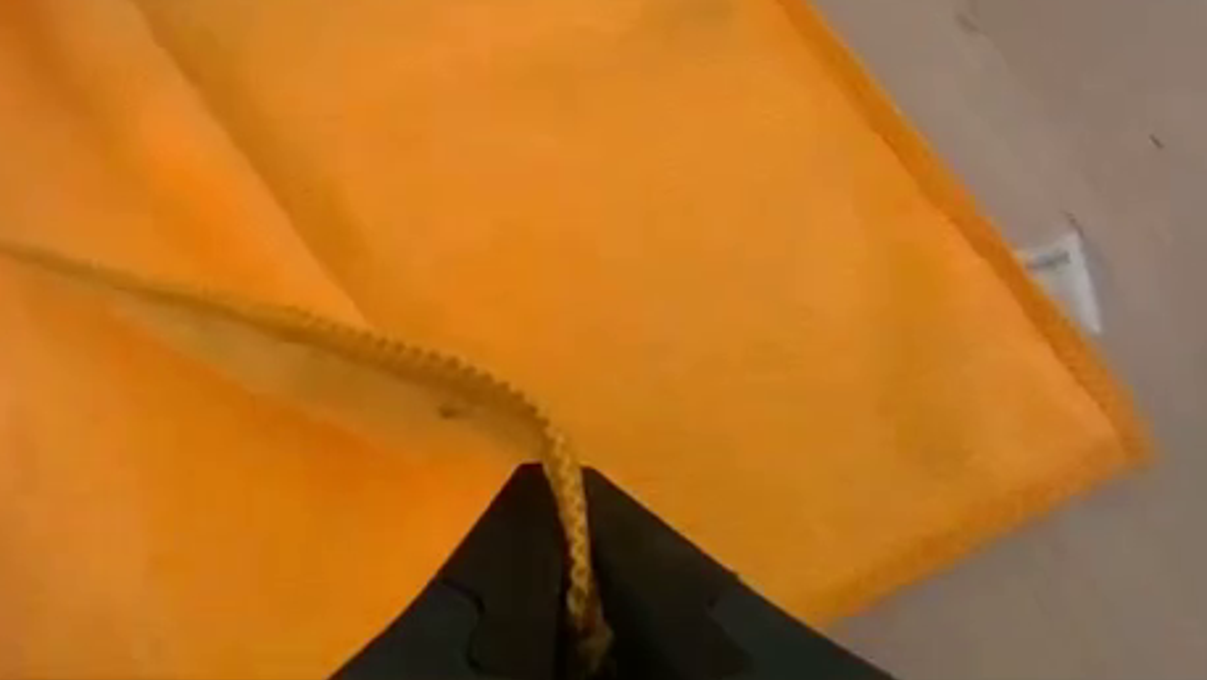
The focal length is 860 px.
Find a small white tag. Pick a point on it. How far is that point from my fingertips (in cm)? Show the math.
Where the fingertips would meet: pixel (574, 500), depth: about 10.9 cm
Small white tag: pixel (1063, 280), depth: about 16.1 cm
Forward = object depth - fingertip depth = 16.1 - 10.9 = 5.2 cm
Right of the fingertips: about 9.7 cm
Down from the fingertips: about -3.2 cm
Straight-line distance = sqrt(forward^2 + right^2 + down^2) = sqrt(5.2^2 + 9.7^2 + (-3.2)^2) = 11.5 cm
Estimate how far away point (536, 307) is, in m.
0.17
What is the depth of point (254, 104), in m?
0.20
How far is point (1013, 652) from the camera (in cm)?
14.5
